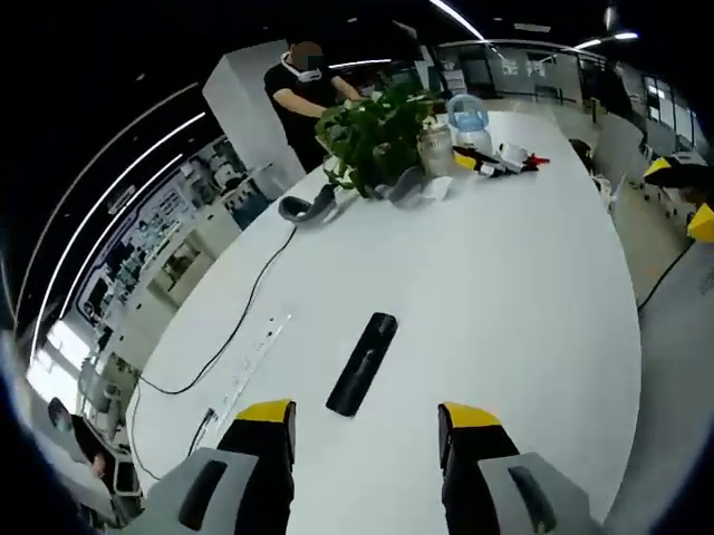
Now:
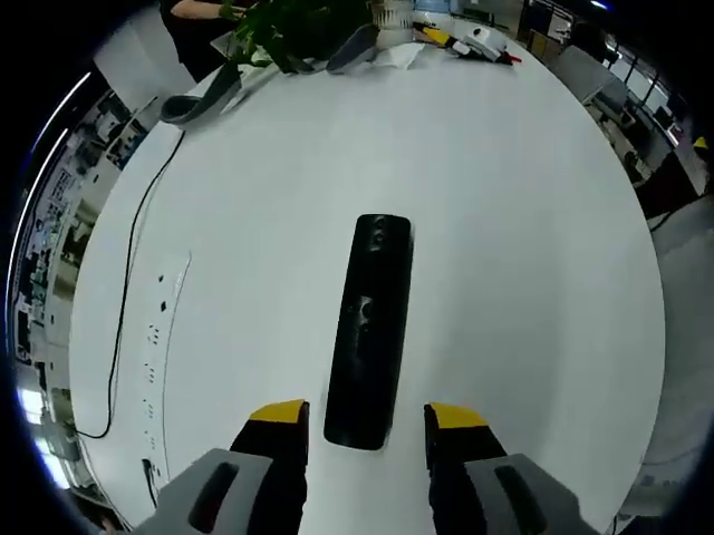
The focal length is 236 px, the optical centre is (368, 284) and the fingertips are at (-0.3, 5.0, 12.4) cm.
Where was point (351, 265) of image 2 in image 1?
[367, 332]
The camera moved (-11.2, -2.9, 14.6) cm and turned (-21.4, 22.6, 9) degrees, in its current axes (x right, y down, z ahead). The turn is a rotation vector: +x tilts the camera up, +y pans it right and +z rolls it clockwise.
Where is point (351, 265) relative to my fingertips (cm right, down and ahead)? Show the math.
Same point in image 1: (367, 332)
Lens distortion: small
Without the rotation = (367, 332) rotated by (21.4, -22.6, -9) degrees = (269, 250)
Disparity in x = 269 - 351 = -82 px
Pixels from centre = 269 - 368 = -99 px
Depth = (focal length * move right - pixels from centre * move ahead) / disparity = (236 * (-11.2) - (-99) * 14.6) / (-82) = (-2643.2 - (-1445.4)) / (-82) = -1197.8 / (-82) = 14.6 cm
Right of the camera = (x - centre x) * depth / focal length = (351 - 368) * 14.6 / 236 = -1.1 cm
Down from the camera = (y - centre y) * depth / focal length = (265 - 284) * 14.6 / 236 = -1.2 cm
From the fingertips = (right, down, depth) - fingertips = (-1.1, -1.2, 14.6) - (-0.3, 5.0, 12.4) = (-0.8, -6.2, 2.2) cm
Between the fingers? no
